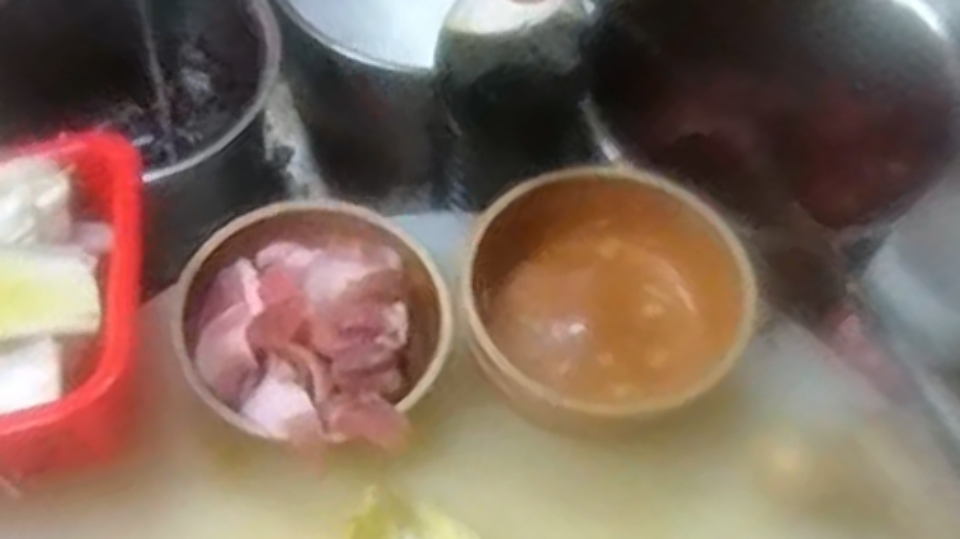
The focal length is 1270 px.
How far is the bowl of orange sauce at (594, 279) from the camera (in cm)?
53.9
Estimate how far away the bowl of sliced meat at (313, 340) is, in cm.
53.5
